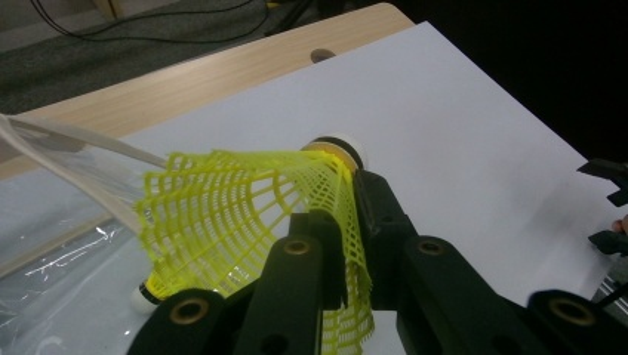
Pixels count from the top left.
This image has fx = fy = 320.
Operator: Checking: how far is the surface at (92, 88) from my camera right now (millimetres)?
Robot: 1195
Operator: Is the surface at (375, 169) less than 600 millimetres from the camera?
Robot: Yes
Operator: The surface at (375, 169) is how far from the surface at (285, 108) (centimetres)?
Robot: 15.3
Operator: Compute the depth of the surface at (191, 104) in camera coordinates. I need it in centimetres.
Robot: 45.0
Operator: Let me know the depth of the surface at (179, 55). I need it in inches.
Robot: 53.3
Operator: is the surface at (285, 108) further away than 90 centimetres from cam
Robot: No
